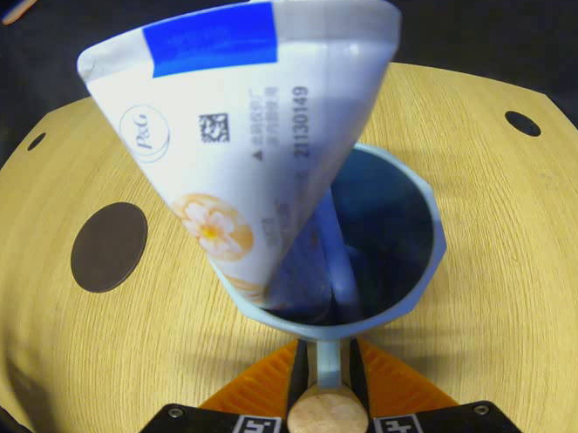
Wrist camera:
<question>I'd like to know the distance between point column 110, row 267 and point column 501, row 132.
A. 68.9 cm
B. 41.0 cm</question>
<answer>B</answer>
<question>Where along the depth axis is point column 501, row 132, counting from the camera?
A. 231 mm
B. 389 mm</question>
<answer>A</answer>
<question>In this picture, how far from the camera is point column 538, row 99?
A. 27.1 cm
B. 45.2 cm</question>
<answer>A</answer>
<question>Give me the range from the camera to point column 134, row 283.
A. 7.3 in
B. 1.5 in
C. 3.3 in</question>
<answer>A</answer>
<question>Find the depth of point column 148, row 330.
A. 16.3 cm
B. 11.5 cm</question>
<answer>A</answer>
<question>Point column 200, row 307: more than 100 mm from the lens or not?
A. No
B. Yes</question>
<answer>B</answer>
